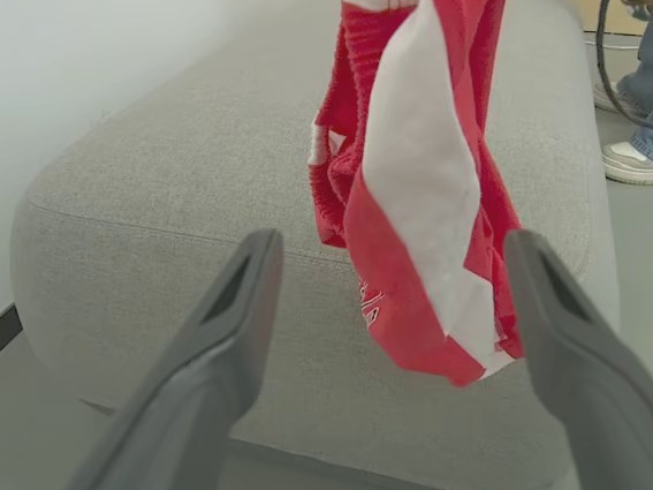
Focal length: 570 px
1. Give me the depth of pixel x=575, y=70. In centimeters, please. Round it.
~72 centimeters.
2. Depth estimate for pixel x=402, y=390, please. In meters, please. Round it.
~0.46 meters.
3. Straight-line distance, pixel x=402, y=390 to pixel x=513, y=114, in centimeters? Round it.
~30 centimeters.
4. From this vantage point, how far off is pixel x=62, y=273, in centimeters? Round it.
~54 centimeters.
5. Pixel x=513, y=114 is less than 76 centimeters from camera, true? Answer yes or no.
Yes.
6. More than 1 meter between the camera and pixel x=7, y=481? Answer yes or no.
No.
